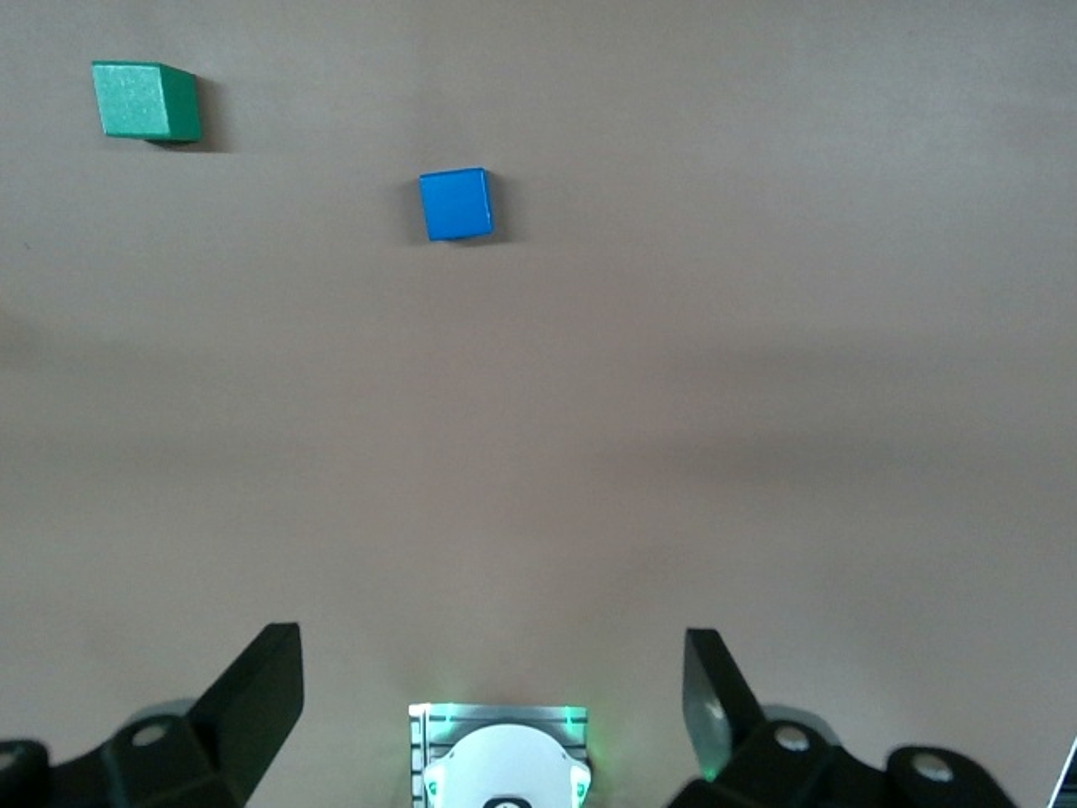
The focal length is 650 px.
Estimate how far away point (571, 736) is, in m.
0.728
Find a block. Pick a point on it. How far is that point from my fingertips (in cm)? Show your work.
Where the fingertips would meet: at (499, 643), depth ≈ 16.4 cm
Block: at (147, 100), depth ≈ 46.4 cm
Ahead = object depth - fingertip depth = 46.4 - 16.4 = 30.0 cm
Right of the fingertips ≈ -27.4 cm
Down from the fingertips ≈ -28.0 cm
Total distance = √(ahead² + right² + down²) = √(30.0² + (-27.4)² + (-28.0)²) = 49.3 cm
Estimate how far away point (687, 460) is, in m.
0.623
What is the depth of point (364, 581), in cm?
65.5
